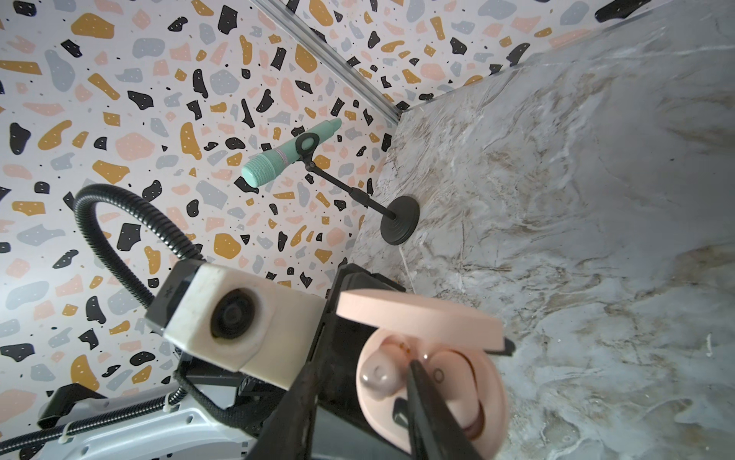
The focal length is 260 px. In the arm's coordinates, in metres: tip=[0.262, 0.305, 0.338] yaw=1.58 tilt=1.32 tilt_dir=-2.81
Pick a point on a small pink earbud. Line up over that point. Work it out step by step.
Small pink earbud: pixel (448, 366)
Where the gripper would land: (379, 378)
Error right in the image ≈ 0.024 m
Error up in the image ≈ 0.001 m
Image right, in the arm's axes = (cos(yaw), sin(yaw)) = (cos(1.58), sin(1.58)) = (-0.009, 1.000)
Image up, in the arm's axes = (-sin(yaw), cos(yaw)) = (-1.000, -0.009)
Move = error right × image right + error up × image up = 0.024 × (-0.009, 1.000) + 0.001 × (-1.000, -0.009) = (-0.001, 0.024) m
Target = tip + move = (0.262, 0.305) + (-0.001, 0.024) = (0.261, 0.329) m
Length of the move = √((-0.001)² + 0.024²) = 0.024 m
Lined up already (within 0.02 m)? 0.024 ≥ 0.02, so no
